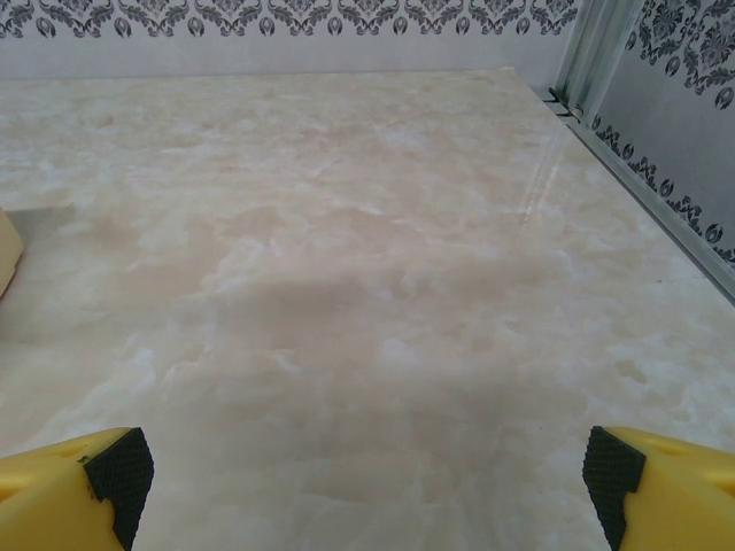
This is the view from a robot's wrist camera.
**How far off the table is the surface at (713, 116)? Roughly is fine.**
It's 3 centimetres up.

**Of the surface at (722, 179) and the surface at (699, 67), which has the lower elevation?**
It's the surface at (722, 179).

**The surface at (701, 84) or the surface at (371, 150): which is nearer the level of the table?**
The surface at (371, 150) is lower.

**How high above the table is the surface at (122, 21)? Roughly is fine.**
It's 5 centimetres up.

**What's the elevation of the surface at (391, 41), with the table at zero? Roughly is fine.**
Its height is 3 centimetres.

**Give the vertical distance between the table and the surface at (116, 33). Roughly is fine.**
It's 4 centimetres up.

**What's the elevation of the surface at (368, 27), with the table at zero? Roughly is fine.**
It's 4 centimetres up.

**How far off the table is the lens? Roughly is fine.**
It's 17 centimetres up.

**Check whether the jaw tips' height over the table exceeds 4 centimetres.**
yes

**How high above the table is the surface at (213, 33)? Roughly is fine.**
It's 4 centimetres up.

